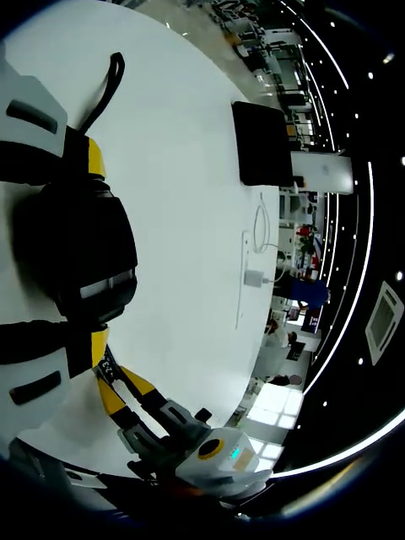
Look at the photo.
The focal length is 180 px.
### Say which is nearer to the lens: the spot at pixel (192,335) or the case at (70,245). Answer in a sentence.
It's the case at (70,245).

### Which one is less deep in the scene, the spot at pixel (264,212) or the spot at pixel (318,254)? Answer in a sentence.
The nearer one is the spot at pixel (264,212).

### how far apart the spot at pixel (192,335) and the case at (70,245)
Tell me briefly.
~28.6 cm

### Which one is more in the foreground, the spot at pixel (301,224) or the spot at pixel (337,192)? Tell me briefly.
The spot at pixel (301,224), it seems.

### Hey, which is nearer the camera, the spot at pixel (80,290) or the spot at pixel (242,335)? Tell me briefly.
The spot at pixel (80,290), by the look of it.

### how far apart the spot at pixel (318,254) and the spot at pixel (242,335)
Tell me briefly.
611.3 cm

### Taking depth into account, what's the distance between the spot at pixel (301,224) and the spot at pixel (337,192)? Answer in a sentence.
My estimate is 293.4 cm.

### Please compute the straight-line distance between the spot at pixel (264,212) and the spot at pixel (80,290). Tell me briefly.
~63.6 cm

